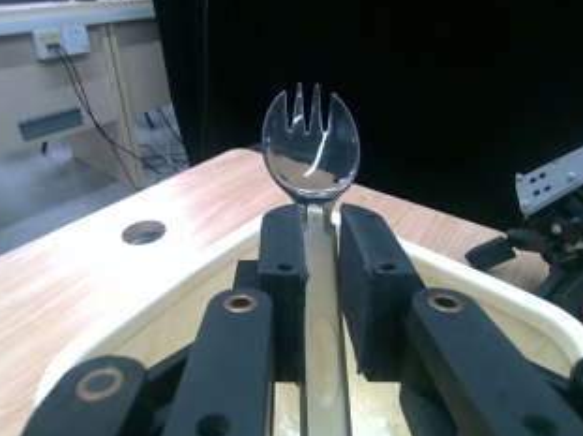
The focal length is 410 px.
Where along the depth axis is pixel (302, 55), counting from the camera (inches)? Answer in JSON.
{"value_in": 50.8}

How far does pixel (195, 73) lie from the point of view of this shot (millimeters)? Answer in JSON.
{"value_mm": 1438}

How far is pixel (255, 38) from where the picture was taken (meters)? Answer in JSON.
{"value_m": 1.416}

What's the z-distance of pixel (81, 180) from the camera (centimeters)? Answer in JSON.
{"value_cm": 186.2}

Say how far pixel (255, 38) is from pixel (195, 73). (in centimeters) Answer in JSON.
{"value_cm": 24.6}

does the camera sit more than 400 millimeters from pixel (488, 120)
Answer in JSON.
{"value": true}

